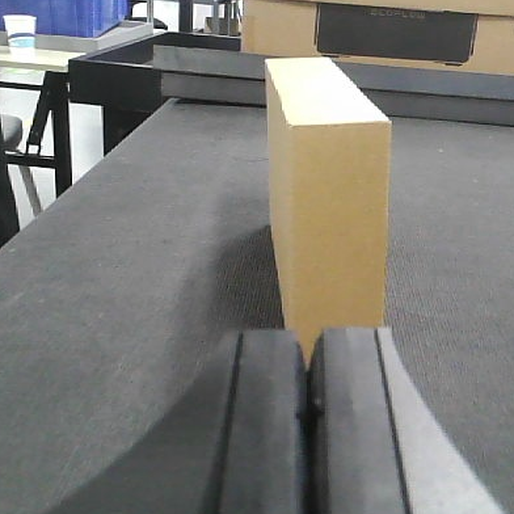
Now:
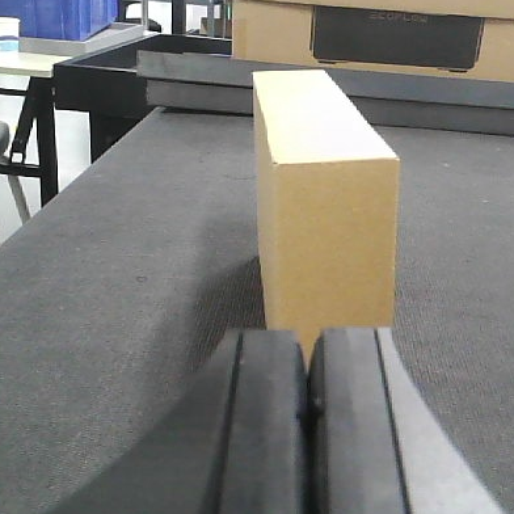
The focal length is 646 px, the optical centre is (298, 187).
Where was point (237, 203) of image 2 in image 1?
[249, 182]
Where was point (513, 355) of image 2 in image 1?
[492, 304]
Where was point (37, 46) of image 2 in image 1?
[51, 43]
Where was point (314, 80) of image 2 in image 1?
[320, 65]
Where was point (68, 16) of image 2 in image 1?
[81, 14]
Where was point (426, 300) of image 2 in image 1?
[418, 262]
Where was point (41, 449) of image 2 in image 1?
[93, 366]
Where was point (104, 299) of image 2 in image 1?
[135, 257]
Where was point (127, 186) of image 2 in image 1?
[148, 167]
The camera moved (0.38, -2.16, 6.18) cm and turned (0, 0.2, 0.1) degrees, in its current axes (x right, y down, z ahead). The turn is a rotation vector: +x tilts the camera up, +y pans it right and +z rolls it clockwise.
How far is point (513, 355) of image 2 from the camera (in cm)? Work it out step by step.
Same point in image 1: (492, 304)
Lens distortion: small
With the camera's turn undone = (492, 304) rotated by (0, -0.2, -0.1) degrees = (490, 304)
Disparity in y = 304 - 355 = -51 px
Pixels from centre = 304 - 187 = 117 px
Depth = (focal length * move down - pixels from centre * move ahead) / disparity = (646 * (-2.16) - 117 * 6.18) / (-51) = (-1395.36 - 723.06) / (-51) = -2118.42 / (-51) = 41.5 cm
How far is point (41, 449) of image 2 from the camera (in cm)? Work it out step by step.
Same point in image 1: (93, 366)
Lens distortion: small
With the camera's turn undone = (93, 366) rotated by (0, -0.2, -0.1) degrees = (91, 367)
Disparity in y = 367 - 449 = -82 px
Pixels from centre = 367 - 187 = 180 px
Depth = (focal length * move down - pixels from centre * move ahead) / disparity = (646 * (-2.16) - 180 * 6.18) / (-82) = (-1395.36 - 1112.4) / (-82) = -2507.76 / (-82) = 30.6 cm
